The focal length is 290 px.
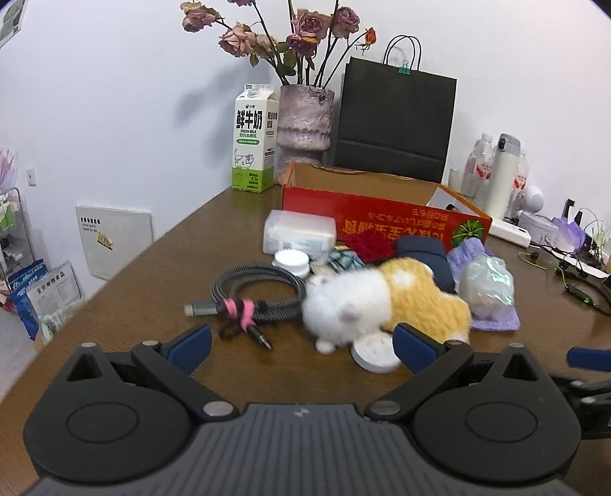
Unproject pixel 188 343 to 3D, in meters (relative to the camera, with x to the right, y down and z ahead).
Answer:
(-0.048, 0.037, 0.109)

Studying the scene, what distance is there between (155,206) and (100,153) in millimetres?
315

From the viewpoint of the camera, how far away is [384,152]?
0.589 m

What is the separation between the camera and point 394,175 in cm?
57.5

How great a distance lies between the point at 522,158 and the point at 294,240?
2.395 feet

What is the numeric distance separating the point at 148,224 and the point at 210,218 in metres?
0.573

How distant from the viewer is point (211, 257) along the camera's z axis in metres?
0.330

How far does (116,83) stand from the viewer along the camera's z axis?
665mm

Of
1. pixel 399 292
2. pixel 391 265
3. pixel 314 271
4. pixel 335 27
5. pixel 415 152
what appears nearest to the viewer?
pixel 399 292

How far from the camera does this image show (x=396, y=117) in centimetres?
55.6

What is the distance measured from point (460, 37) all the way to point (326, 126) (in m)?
0.477

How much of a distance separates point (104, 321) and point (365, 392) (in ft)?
0.742

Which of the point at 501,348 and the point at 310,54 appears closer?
the point at 501,348

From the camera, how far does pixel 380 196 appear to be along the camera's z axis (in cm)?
59.6

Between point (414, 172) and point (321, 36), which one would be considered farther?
point (414, 172)

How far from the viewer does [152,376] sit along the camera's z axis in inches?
2.78

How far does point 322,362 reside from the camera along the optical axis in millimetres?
204

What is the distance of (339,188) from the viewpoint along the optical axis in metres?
0.591

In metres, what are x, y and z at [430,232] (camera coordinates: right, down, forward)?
(0.188, -0.034, 0.391)

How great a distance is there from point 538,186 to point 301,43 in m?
0.787

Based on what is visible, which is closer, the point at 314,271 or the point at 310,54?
the point at 314,271

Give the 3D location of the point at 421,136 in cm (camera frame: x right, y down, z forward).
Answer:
(26.3, -26.5, 55.8)

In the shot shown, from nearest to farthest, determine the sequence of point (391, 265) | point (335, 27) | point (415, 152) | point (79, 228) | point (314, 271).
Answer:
point (391, 265) → point (314, 271) → point (335, 27) → point (415, 152) → point (79, 228)
